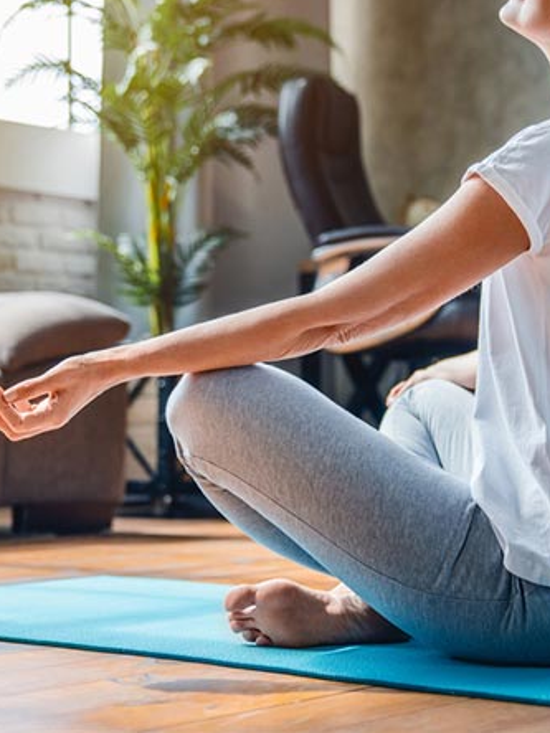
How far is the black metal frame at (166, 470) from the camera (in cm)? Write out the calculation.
Endpoints: (170, 378), (170, 518)
Real size: about 36.7 cm
Size in the image = 518 - 378 = 140 px
Focal length: about 1650 px
Distance from the camera = focal length * real size / size in the image = 1650 * 36.7 / 140 = 432.5 cm
